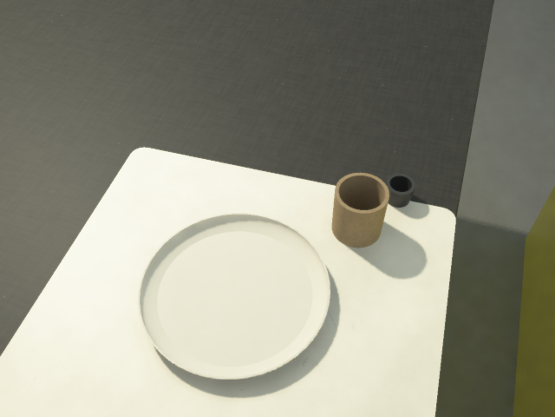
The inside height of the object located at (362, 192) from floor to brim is 63 mm.
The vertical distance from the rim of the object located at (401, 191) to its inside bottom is 21 mm.
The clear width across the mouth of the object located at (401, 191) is 27 mm.
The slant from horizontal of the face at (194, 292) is 0 deg.
